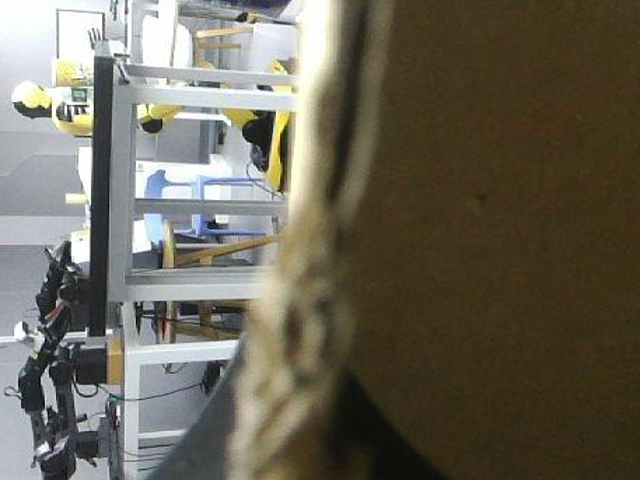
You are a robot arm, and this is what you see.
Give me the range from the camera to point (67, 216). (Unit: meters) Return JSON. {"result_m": 5.60}
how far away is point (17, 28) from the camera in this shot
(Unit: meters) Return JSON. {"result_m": 4.93}
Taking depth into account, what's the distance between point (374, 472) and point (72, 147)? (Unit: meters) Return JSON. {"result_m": 5.67}
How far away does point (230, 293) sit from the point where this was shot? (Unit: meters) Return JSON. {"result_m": 2.11}
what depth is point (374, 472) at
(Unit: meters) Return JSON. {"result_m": 0.08}
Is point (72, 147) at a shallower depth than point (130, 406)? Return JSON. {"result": false}
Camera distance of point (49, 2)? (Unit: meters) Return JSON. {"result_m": 4.92}
